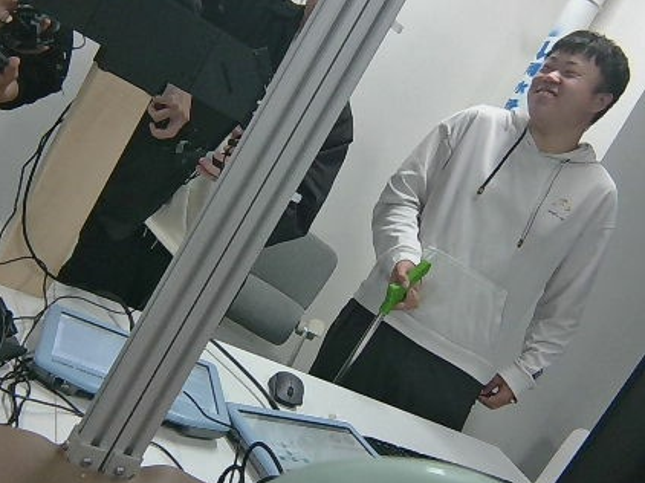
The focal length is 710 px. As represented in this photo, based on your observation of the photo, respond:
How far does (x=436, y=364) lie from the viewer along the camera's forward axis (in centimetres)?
181.1

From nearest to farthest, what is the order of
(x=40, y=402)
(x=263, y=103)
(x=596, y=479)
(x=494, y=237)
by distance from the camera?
(x=263, y=103) → (x=40, y=402) → (x=596, y=479) → (x=494, y=237)

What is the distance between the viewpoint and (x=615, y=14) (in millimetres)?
2599

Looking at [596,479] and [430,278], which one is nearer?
[596,479]

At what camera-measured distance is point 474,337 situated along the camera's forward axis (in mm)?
1798

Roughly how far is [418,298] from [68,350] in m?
0.923

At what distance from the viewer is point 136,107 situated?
1.169 meters

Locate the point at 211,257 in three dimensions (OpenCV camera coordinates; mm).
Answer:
(-100, 14, 641)

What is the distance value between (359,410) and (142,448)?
0.923 metres

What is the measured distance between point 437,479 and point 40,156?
118.5cm

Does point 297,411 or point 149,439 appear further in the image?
point 297,411

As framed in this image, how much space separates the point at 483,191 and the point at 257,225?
1254 millimetres

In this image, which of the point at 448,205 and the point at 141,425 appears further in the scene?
the point at 448,205

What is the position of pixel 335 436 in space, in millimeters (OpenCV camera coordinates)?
(23, 344, 1264)

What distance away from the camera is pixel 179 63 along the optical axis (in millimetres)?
1167

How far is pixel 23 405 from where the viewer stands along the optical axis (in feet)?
2.976

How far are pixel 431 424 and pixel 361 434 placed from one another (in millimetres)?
386

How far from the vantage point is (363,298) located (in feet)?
6.261

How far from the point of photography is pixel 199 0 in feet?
4.594

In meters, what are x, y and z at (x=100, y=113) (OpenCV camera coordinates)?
(-0.360, -0.207, 1.152)

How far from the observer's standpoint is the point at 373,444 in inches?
53.72

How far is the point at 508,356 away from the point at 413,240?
41.5 cm

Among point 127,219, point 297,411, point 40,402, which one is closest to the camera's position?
point 40,402
